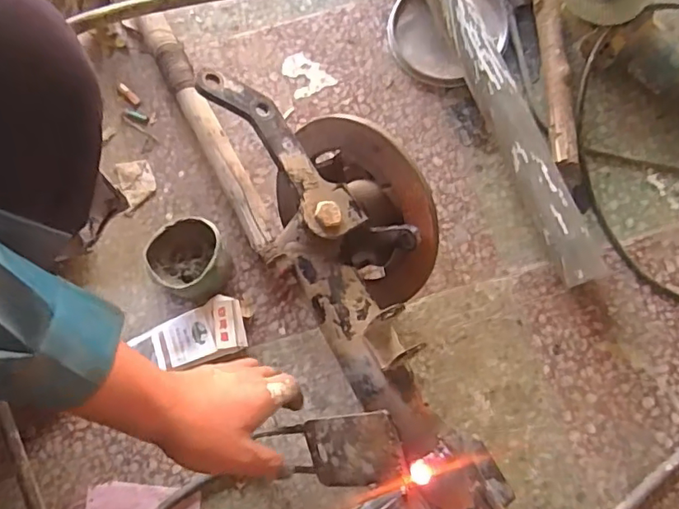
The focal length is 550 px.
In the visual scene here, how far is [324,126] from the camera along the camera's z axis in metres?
0.54

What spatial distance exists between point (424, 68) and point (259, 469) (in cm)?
53.4

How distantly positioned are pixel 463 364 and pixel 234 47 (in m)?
0.50

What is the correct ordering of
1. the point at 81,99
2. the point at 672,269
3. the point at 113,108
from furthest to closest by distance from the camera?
the point at 113,108, the point at 672,269, the point at 81,99

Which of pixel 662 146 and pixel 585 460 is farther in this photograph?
pixel 662 146

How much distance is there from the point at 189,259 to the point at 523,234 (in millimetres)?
399

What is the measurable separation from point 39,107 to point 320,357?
391mm

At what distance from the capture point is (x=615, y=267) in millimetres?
648

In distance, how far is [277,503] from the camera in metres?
0.58

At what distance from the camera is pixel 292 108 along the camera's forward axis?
2.322 feet

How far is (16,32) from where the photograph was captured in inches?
12.55

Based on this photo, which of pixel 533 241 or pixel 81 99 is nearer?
pixel 81 99

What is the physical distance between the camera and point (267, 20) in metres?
0.75

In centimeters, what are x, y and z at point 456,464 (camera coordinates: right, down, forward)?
(9.6, 17.5, 44.2)

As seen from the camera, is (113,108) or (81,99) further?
(113,108)

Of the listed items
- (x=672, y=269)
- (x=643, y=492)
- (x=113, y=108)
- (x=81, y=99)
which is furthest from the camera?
(x=113, y=108)

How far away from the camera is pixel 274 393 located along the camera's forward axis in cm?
44.1

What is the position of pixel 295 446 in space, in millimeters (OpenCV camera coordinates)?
(-50, 219, 602)

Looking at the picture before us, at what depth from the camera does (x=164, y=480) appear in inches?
23.27

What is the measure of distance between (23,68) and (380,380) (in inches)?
13.33

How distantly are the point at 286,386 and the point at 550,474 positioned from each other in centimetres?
33.1

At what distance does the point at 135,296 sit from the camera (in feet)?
2.13

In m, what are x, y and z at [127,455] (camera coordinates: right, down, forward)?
(-0.241, 0.229, 0.599)
